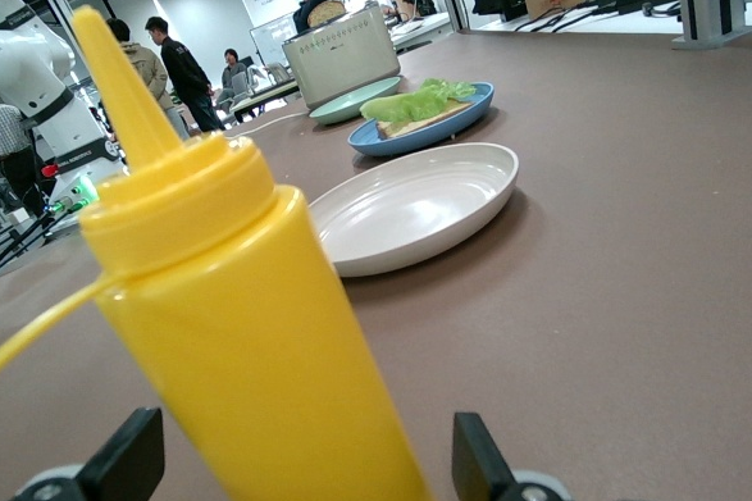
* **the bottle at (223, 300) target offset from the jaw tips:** left: 0.011 m, then up: 0.058 m, then back: 0.072 m
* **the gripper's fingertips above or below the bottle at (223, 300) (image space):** below
